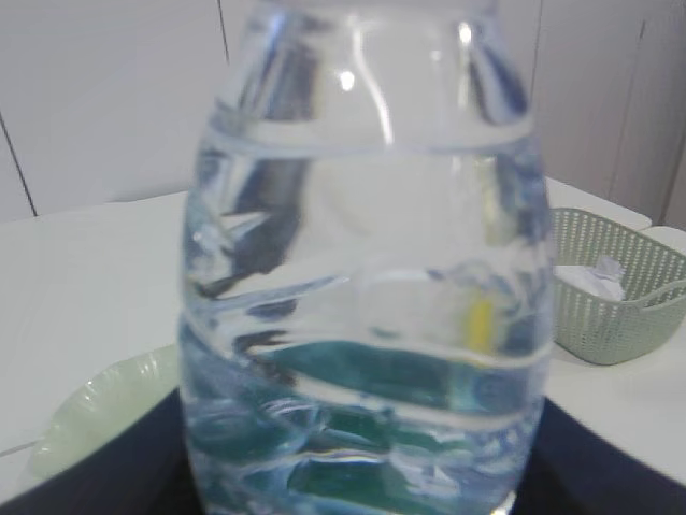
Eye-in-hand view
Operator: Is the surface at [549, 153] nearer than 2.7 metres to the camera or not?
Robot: Yes.
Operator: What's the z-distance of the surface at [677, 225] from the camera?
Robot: 1.83 metres.
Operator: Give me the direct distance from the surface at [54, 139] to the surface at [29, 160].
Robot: 0.06 metres.
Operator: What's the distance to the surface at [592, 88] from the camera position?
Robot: 1.46 metres.
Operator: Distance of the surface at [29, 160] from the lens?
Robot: 0.93 metres.
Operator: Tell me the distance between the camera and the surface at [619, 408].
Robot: 0.52 metres.
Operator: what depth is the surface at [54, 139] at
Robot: 0.92 metres.
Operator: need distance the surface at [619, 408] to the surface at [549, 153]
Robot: 1.14 metres.
